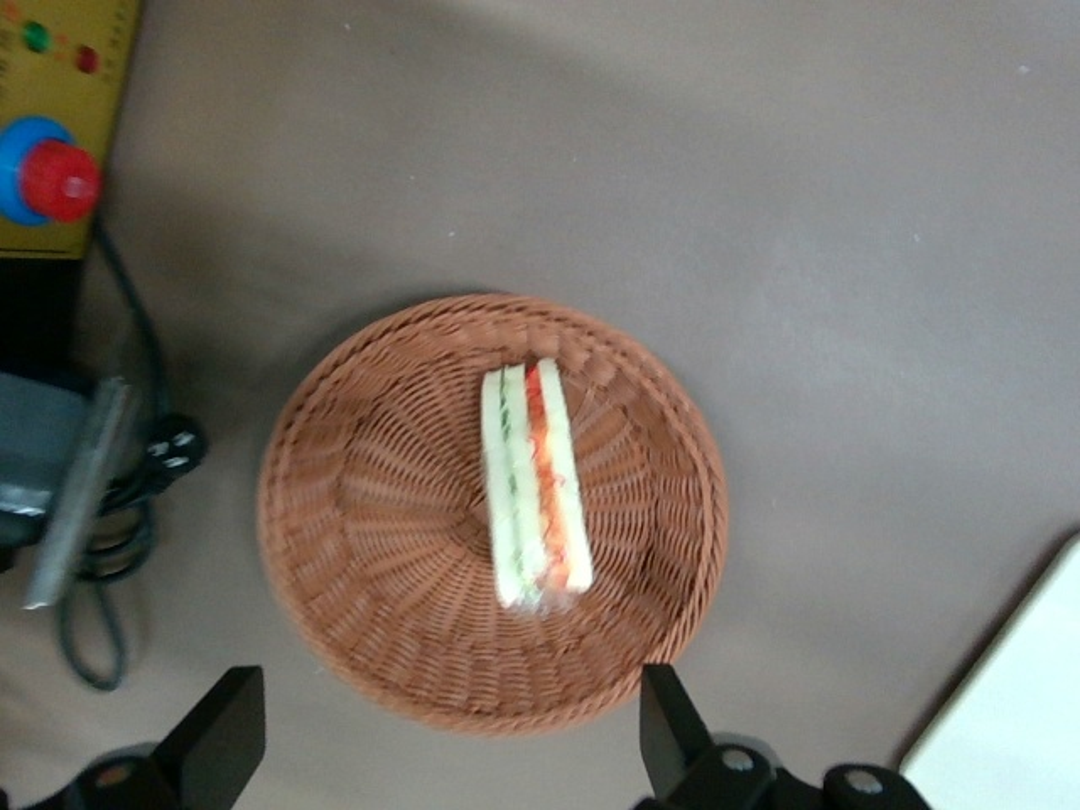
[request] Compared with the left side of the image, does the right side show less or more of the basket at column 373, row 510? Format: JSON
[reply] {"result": "less"}
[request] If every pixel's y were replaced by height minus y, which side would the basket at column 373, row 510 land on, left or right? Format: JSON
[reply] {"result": "left"}
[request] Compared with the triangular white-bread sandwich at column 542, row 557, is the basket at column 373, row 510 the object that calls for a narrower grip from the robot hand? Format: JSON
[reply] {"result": "no"}
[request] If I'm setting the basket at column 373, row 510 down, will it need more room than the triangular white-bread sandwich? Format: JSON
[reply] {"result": "yes"}
